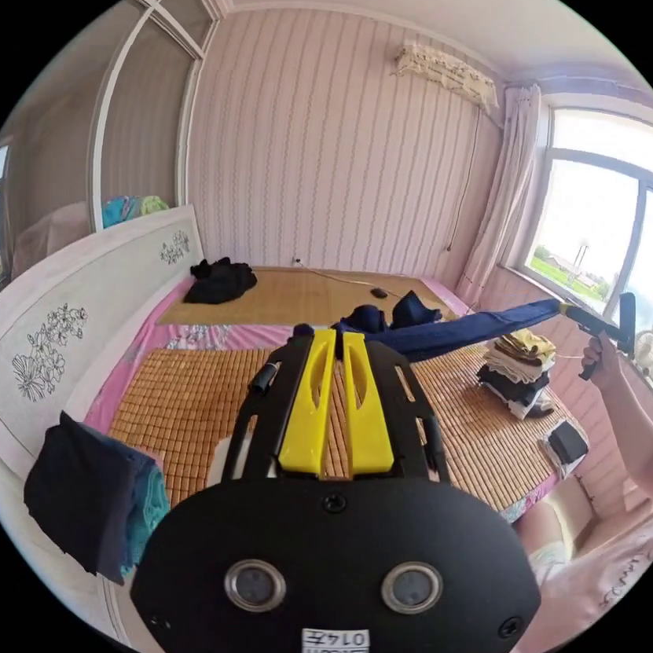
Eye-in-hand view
Is pixel 320,295 nearer to the camera than the bed at 183,408, or the other way round?
=> The bed at 183,408
